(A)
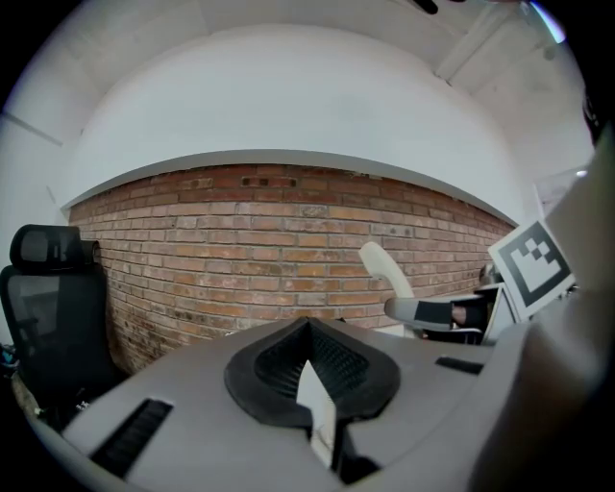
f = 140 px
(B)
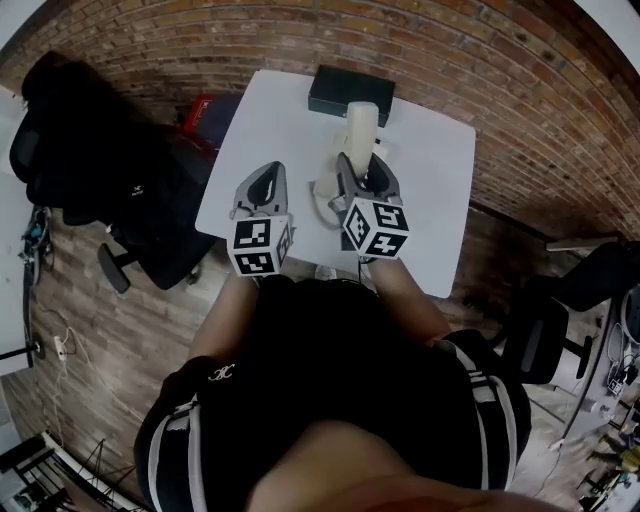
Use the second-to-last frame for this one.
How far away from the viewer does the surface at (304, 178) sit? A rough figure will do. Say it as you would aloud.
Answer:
Five hundred fifty-seven millimetres
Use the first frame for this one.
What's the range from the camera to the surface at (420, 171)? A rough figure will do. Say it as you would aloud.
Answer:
Four hundred fifty-three millimetres
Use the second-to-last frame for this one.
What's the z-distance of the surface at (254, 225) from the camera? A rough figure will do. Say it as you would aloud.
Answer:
Five hundred thirty-five millimetres
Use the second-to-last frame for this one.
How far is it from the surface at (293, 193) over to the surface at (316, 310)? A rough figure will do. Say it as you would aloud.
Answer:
Four hundred seventy-three millimetres
